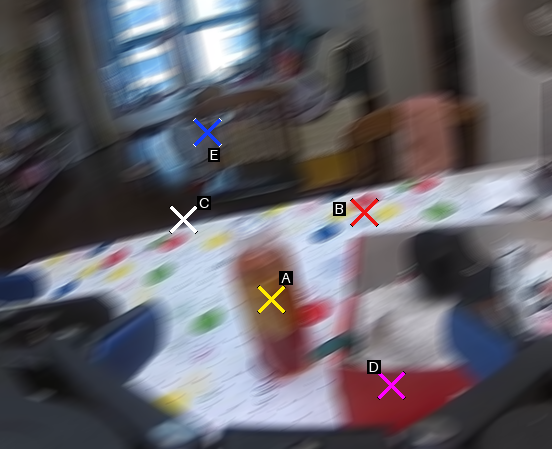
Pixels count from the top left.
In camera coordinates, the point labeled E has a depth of 205 cm.
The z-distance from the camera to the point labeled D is 33 cm.
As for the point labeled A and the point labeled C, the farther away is the point labeled C.
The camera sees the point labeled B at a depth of 78 cm.
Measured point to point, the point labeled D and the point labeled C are 255 cm apart.
